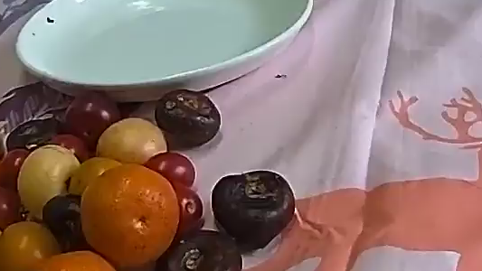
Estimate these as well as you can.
After rotating the image a quarter turn to the right, would the orange at (130, 206) sit below or above the dark fruit at (255, 201)? Answer: Above.
If the orange at (130, 206) is to end up where the dark fruit at (255, 201) is now, must it go right or left in the camera view? Answer: Right.
